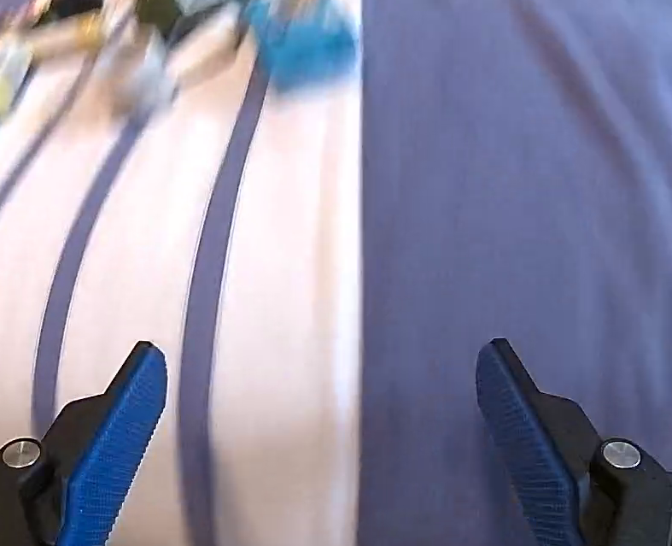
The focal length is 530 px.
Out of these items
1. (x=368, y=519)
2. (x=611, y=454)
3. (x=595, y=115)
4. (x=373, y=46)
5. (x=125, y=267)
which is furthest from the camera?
(x=373, y=46)

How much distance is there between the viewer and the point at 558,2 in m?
0.262

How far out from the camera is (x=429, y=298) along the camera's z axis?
15.3 cm

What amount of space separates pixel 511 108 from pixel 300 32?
9.3 centimetres

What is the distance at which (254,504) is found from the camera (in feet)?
0.462

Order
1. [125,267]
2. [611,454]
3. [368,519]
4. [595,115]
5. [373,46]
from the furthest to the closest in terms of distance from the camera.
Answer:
[373,46], [595,115], [125,267], [368,519], [611,454]

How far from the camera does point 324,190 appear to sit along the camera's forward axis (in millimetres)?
177

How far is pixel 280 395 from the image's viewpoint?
144 millimetres

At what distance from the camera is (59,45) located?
0.261 m

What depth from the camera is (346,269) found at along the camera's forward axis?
0.522 feet

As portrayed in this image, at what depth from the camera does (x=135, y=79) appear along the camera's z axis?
20.5 cm

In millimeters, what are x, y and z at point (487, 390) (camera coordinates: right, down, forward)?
(33, 26, 111)

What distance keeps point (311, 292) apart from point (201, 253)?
0.128 feet

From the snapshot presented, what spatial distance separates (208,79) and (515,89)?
141mm

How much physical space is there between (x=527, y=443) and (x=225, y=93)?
0.193 m

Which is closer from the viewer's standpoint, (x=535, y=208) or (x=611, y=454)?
(x=611, y=454)

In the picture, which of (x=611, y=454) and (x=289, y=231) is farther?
(x=289, y=231)

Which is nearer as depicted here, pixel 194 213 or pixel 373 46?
pixel 194 213

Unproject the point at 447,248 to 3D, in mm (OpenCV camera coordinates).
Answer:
(34, -7, 161)

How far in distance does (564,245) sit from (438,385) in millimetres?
62

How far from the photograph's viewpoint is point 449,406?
5.52 inches

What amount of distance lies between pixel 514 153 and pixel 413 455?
112 mm

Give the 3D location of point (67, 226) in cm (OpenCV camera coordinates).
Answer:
(-10.0, -1.6, 17.9)
